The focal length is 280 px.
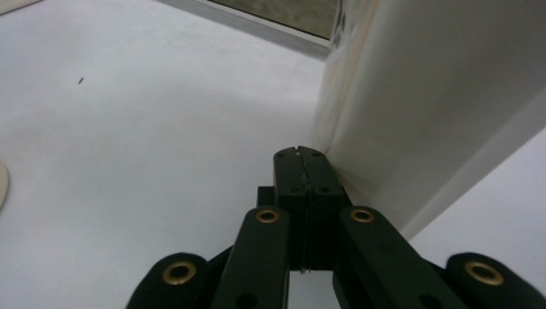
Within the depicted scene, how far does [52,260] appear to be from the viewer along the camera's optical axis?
0.130 metres

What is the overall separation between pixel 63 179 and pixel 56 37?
5.79 inches

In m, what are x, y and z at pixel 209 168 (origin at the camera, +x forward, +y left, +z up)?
(0.157, 0.035, -0.008)

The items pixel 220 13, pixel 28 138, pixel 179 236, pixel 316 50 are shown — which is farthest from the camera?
pixel 220 13

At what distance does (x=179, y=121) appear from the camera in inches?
6.97

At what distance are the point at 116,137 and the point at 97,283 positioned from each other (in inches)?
3.32

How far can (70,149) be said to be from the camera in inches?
6.51

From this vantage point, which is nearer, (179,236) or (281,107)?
(179,236)

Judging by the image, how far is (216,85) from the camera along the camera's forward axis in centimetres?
19.5

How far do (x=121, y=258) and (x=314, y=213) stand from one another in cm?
10.3

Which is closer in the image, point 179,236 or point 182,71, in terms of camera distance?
point 179,236

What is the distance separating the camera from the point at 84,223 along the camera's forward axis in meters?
0.140

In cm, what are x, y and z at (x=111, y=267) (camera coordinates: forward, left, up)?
(12.8, 7.4, -5.2)

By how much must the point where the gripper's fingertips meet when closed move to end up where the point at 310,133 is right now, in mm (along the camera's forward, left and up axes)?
(58, -15, 19)

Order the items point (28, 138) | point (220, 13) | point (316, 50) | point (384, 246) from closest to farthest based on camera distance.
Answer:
point (384, 246), point (28, 138), point (316, 50), point (220, 13)

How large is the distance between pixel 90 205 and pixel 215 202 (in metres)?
0.066

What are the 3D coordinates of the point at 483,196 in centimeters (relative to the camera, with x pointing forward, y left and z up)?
(14.7, -11.1, -2.2)

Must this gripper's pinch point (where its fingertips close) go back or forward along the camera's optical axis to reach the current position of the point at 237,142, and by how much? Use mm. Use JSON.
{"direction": "forward", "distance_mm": 55}

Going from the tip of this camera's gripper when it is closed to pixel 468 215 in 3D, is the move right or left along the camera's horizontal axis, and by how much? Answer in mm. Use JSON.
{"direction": "right", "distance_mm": 90}

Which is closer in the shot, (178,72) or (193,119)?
(193,119)

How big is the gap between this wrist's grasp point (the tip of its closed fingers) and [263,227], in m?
0.047

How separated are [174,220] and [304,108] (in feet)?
0.338

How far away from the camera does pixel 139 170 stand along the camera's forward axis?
0.157 metres

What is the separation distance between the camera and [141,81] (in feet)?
0.650

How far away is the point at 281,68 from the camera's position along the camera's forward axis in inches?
8.01

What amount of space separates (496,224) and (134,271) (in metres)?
0.176

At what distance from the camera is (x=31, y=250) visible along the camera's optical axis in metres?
0.133
